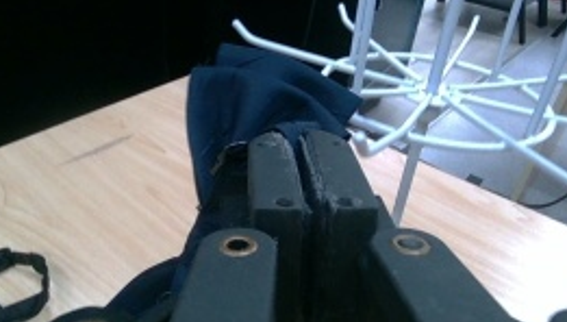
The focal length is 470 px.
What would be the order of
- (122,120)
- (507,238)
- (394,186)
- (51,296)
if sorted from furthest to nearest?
(122,120) → (394,186) → (507,238) → (51,296)

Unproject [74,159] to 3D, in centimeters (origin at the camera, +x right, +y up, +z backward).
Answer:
(-21.6, 0.1, -47.7)

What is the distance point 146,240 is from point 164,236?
15 millimetres

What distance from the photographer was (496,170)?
1769 mm

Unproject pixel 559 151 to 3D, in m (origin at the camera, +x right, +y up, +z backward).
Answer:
(0.970, 0.036, -1.713)

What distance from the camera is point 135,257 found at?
1.245ft

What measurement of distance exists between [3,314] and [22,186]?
16.6 cm

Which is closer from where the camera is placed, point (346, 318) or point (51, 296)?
point (346, 318)

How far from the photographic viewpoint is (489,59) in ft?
8.584

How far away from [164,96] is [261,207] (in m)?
0.557

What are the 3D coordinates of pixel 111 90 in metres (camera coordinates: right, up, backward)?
(-0.476, 0.196, -1.279)

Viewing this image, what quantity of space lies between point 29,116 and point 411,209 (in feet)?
3.236

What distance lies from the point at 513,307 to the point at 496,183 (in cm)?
143.4

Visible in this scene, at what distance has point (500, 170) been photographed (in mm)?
1771

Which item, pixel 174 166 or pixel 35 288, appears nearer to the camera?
pixel 35 288

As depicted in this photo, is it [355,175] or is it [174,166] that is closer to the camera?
[355,175]

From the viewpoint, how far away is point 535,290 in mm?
400

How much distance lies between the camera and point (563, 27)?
3229mm

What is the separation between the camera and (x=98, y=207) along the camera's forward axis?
422mm

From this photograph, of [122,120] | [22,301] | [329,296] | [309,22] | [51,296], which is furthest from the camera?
[309,22]

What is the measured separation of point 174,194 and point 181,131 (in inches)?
4.53

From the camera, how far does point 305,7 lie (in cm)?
137.7

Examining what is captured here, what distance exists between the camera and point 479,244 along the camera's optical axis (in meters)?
0.438
